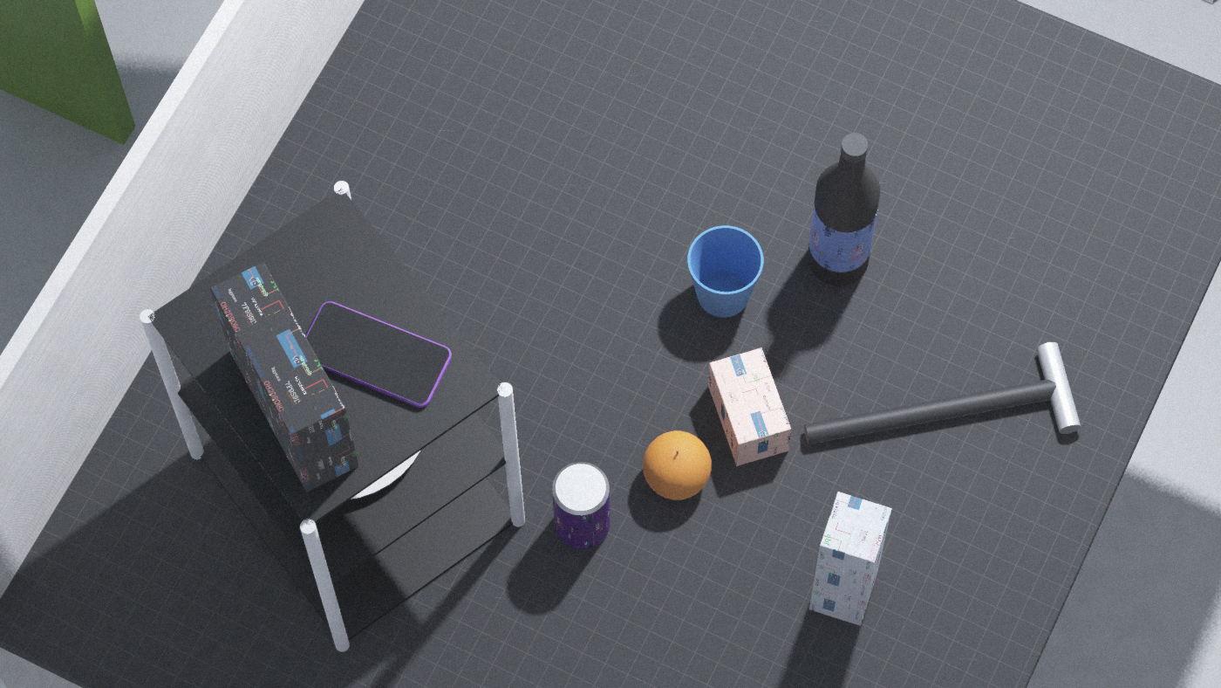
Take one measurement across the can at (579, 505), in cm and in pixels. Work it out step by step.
Real size ≈ 6.4 cm
Opposite edges: (553, 506), (609, 504)
Size in pixels = √((609 − 553)² + (506 − 504)²) = 56 px
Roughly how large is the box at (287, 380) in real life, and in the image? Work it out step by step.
Real size ≈ 23.8 cm
Opposite edges: (232, 278), (339, 475)
Size in pixels = √((339 − 232)² + (475 − 278)²) = 224 px
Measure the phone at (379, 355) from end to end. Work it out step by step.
Real size ≈ 15.4 cm
Opposite edges: (309, 328), (440, 380)
Size in pixels = √((440 − 309)² + (380 − 328)²) = 141 px
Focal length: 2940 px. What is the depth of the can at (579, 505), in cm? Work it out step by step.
Distance from the camera = focal length × real size ÷ size in pixels = 2940 × 6.4 ÷ 56 = 336.0 cm
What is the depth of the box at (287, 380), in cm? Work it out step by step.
Distance from the camera = focal length × real size ÷ size in pixels = 2940 × 23.8 ÷ 224 = 312.4 cm
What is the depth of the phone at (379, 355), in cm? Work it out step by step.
Distance from the camera = focal length × real size ÷ size in pixels = 2940 × 15.4 ÷ 141 = 321.1 cm
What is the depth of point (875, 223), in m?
3.520
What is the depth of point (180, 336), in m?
3.163
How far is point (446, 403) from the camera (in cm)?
312.9
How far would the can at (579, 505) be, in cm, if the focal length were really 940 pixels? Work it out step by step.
Distance from the camera = focal length × real size ÷ size in pixels = 940 × 6.4 ÷ 56 = 107.4 cm
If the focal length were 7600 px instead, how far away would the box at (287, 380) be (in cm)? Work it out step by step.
Distance from the camera = focal length × real size ÷ size in pixels = 7600 × 23.8 ÷ 224 = 807.5 cm
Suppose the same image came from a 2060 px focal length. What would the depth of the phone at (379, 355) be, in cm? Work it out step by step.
Distance from the camera = focal length × real size ÷ size in pixels = 2060 × 15.4 ÷ 141 = 225.0 cm
